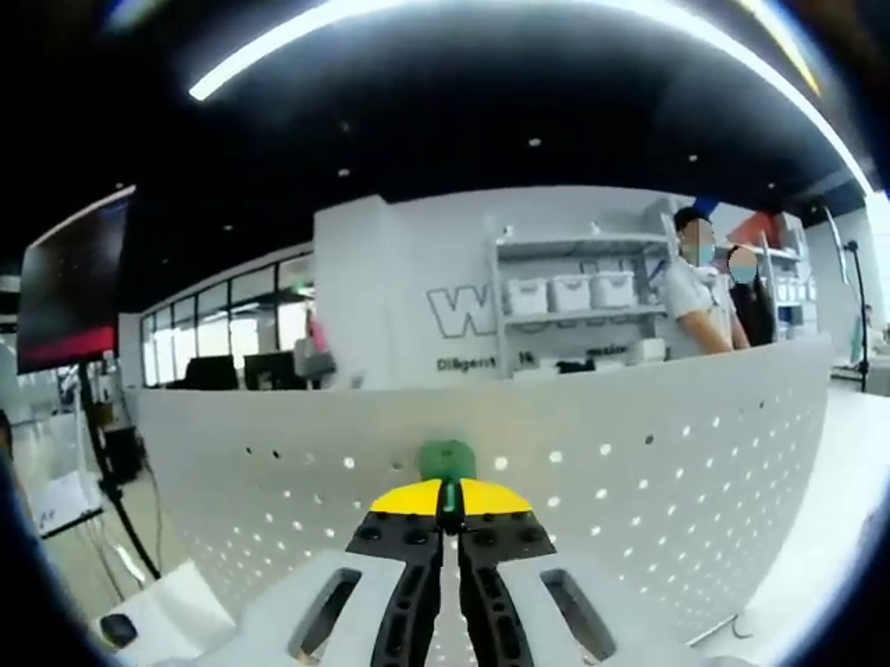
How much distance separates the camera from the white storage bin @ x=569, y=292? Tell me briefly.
Estimated at 1.943m.
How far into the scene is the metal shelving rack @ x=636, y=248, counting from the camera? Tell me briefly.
About 2.103m.
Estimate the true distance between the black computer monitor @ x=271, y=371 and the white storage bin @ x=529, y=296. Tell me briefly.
Estimated: 2.900m.
